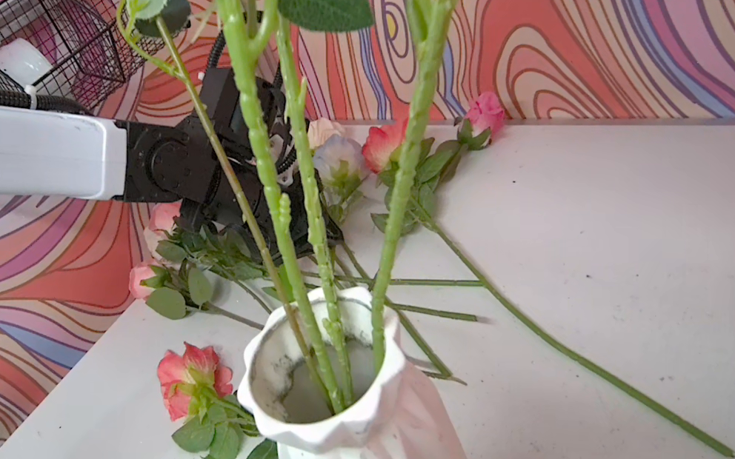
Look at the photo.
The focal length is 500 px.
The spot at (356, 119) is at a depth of 35.5 inches.
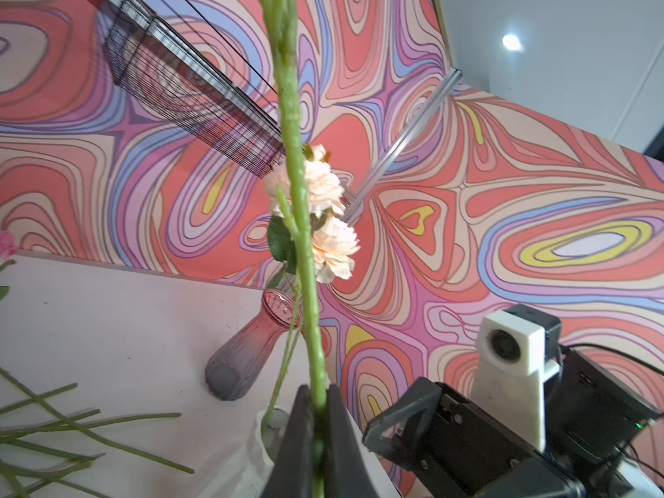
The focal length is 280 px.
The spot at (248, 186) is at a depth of 29.4 inches.
